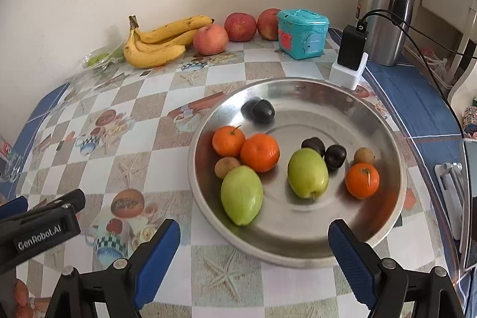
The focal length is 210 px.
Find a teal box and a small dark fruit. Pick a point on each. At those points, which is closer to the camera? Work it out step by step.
Teal box: pixel (302, 29), depth ≈ 28.5 cm
Small dark fruit: pixel (336, 154), depth ≈ 20.3 cm
Depths: 20.3 < 28.5
Closer: small dark fruit
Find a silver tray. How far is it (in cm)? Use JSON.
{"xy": [287, 234], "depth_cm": 18.4}
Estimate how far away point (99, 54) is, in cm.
41.3
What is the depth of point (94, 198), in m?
0.216
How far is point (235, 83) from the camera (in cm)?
30.9
